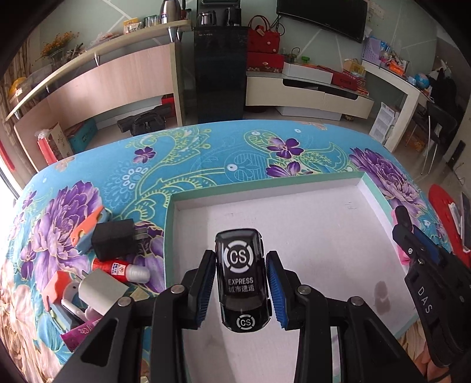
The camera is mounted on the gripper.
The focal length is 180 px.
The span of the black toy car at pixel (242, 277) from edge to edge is 2.8 cm.
